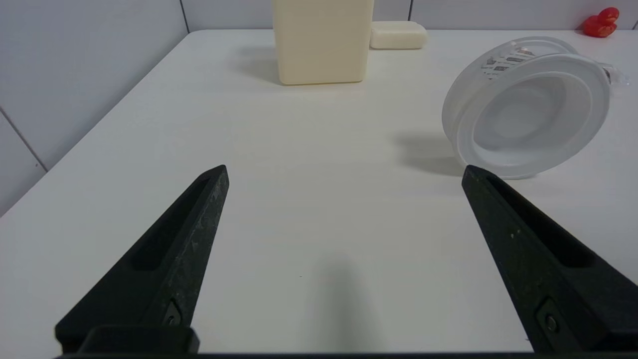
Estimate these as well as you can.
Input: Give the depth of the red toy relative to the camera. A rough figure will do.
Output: around 532 mm
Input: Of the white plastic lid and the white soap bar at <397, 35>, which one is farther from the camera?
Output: the white soap bar
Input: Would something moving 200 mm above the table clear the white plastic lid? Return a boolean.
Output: true
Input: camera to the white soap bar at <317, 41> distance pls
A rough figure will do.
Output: around 372 mm
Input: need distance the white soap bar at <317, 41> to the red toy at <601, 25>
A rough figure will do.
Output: around 510 mm
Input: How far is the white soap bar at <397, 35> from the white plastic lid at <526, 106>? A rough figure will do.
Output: around 308 mm
